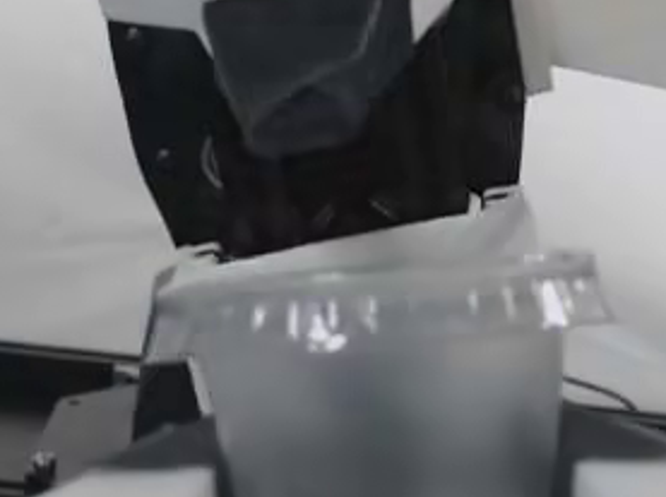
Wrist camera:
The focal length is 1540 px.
| farthest of pixel (66, 358) and pixel (32, 318) | Pixel (32, 318). |
| pixel (659, 200) ↔ pixel (87, 145) distance | 33.1 cm. |
| pixel (659, 200) distance from lens | 82.6 cm. |
| Euclidean pixel (109, 212)–pixel (27, 250) | 5.3 cm. |
| pixel (27, 250) depth from viewpoint | 92.0 cm. |
| pixel (32, 318) → pixel (66, 358) length | 17.1 cm. |
